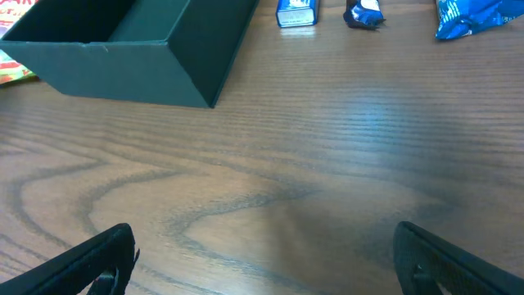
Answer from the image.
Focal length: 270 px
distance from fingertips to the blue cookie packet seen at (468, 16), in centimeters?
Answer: 22.9 centimeters
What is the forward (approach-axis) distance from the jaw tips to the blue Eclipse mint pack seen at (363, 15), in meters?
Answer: 0.190 meters
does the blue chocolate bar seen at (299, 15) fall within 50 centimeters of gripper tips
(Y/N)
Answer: Y
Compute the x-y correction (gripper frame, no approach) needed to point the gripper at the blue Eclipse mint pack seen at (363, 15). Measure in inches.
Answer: 3.6 inches to the right, 3.1 inches up
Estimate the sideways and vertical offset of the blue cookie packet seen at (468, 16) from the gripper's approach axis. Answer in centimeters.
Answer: 15.6 centimeters to the right, 7.8 centimeters up
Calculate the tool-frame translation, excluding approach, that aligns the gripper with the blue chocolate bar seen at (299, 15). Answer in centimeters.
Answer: 3.8 centimeters to the right, 8.1 centimeters up
